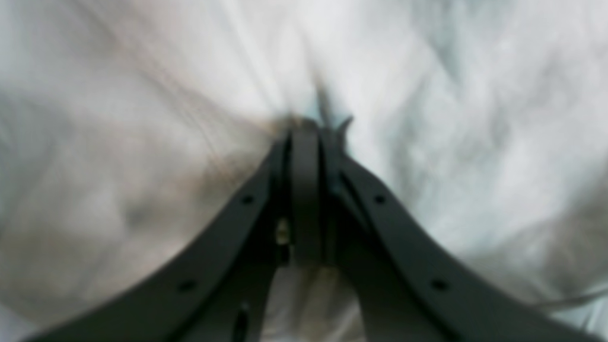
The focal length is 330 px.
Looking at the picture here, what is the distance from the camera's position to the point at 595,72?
0.339 feet

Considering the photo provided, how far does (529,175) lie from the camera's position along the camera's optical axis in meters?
0.108

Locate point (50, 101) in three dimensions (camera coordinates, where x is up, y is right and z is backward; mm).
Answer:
(26, -93, -122)

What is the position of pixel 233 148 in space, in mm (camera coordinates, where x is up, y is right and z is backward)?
(9, -26, -124)

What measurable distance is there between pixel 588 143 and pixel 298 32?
4.17 inches

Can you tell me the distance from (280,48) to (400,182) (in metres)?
0.064

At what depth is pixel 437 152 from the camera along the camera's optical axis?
4.44 inches

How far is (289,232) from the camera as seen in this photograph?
99mm

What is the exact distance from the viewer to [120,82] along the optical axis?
0.121m

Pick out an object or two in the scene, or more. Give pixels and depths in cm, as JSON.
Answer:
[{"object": "t-shirt", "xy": [112, 134], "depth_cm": 12.3}]

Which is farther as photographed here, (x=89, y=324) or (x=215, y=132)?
(x=215, y=132)

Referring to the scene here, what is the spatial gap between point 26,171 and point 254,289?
0.357 feet

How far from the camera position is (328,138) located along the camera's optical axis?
113 millimetres

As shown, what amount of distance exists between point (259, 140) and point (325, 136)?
2.5 cm

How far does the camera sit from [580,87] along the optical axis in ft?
0.344

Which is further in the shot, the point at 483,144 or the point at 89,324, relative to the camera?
the point at 483,144

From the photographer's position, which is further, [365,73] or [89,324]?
[365,73]

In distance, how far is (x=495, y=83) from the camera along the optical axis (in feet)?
0.353
